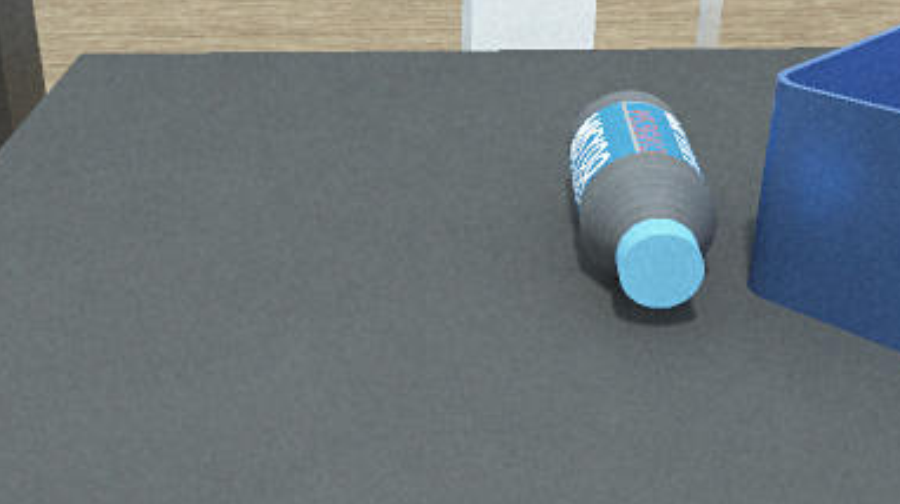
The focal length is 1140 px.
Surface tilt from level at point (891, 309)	90°
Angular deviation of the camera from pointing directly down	64°
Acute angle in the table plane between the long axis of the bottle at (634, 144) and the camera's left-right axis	88°
